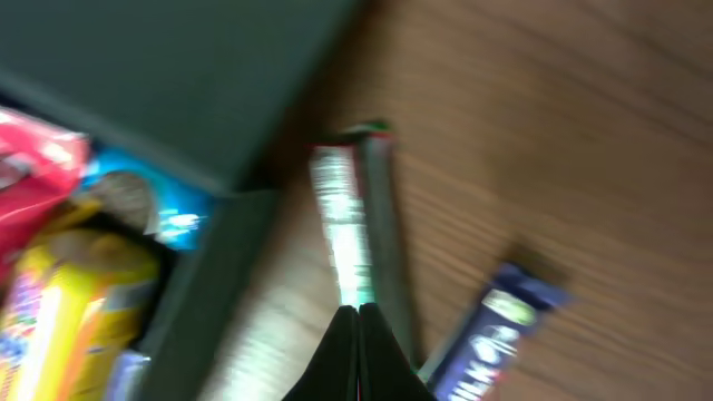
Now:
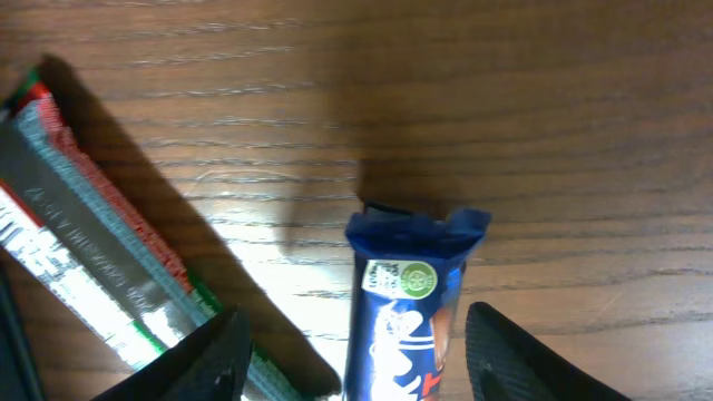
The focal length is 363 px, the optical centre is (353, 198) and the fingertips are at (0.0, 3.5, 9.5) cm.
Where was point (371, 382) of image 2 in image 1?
[464, 358]
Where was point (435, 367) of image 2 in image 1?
[508, 368]
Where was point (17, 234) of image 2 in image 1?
[337, 194]
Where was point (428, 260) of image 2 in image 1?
[530, 305]
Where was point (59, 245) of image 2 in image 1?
[359, 209]
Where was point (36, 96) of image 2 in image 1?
[380, 136]
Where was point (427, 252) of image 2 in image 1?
[531, 301]
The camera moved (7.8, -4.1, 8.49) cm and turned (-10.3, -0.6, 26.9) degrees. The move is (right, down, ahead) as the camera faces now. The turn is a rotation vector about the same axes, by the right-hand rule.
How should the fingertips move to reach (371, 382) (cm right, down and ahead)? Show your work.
Same point in image 1: (464, 358)
Lens distortion: small
Corrected for the turn = (464, 358) rotated by (10.3, 0.6, -26.9) degrees = (506, 224)
Parallax in y = 224 - 382 = -158 px
Pixels from centre = 224 - 198 = 26 px
Depth = (focal length × move down - pixels from centre × move ahead) / parallax = (363 × (-4.1) - 26 × 8.49) / (-158) = (-1488.3 - 220.74) / (-158) = -1709.04 / (-158) = 10.8 cm
Right of the camera = (x - centre x) × depth / focal length = (371 - 353) × 10.8 / 363 = 0.5 cm
Down from the camera = (y - centre y) × depth / focal length = (382 - 198) × 10.8 / 363 = 5.5 cm
From the fingertips = (right, down, depth) - fingertips = (0.5, 5.5, 10.8) - (0.0, 3.5, 9.5) = (0.5, 2.0, 1.3) cm
Between the fingers? no
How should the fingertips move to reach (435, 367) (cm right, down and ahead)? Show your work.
Same point in image 1: (508, 368)
Lens distortion: small
Corrected for the turn = (508, 368) rotated by (10.3, 0.6, -26.9) degrees = (548, 213)
Parallax in y = 213 - 367 = -154 px
Pixels from centre = 213 - 198 = 15 px
Depth = (focal length × move down - pixels from centre × move ahead) / parallax = (363 × (-4.1) - 15 × 8.49) / (-154) = (-1488.3 - 127.35) / (-154) = -1615.65 / (-154) = 10.5 cm
Right of the camera = (x - centre x) × depth / focal length = (435 - 353) × 10.5 / 363 = 2.4 cm
Down from the camera = (y - centre y) × depth / focal length = (367 - 198) × 10.5 / 363 = 4.9 cm
From the fingertips = (right, down, depth) - fingertips = (2.4, 4.9, 10.5) - (0.0, 3.5, 9.5) = (2.4, 1.4, 1.0) cm
Between the fingers? maybe
